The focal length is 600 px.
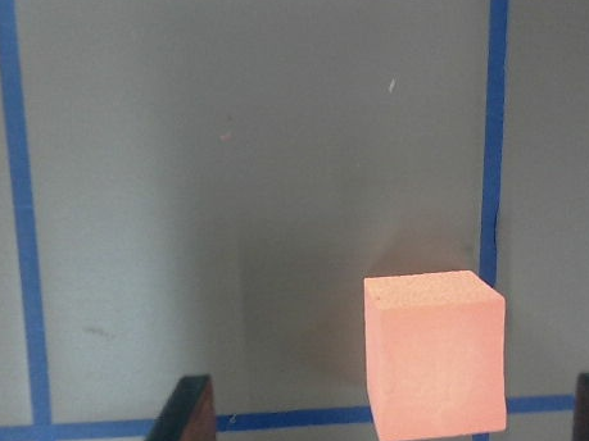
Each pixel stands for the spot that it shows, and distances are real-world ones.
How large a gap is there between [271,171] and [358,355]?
0.115m

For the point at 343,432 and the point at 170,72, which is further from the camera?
the point at 343,432

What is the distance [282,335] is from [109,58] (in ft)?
0.564

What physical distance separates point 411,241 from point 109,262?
0.538 feet

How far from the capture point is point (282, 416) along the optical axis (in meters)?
0.342

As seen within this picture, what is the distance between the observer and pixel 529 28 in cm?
31.8

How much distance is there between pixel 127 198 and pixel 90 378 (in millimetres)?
103

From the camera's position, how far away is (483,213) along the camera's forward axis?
32.9 cm

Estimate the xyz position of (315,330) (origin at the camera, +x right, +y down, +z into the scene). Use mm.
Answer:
(12, 62, 337)

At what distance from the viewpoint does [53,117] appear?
323mm

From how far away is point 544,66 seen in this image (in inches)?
12.59

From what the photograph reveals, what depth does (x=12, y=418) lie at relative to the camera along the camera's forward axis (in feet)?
1.120

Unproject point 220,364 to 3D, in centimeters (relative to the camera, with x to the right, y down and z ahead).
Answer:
(-4.2, 8.1, 33.9)

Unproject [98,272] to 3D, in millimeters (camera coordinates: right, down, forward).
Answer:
(-105, 28, 332)

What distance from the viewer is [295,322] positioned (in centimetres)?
33.6

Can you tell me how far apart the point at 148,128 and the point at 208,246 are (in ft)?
0.227

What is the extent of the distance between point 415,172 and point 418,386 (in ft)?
0.379

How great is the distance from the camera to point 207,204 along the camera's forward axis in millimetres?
328

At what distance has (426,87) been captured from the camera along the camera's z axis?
1.054 ft
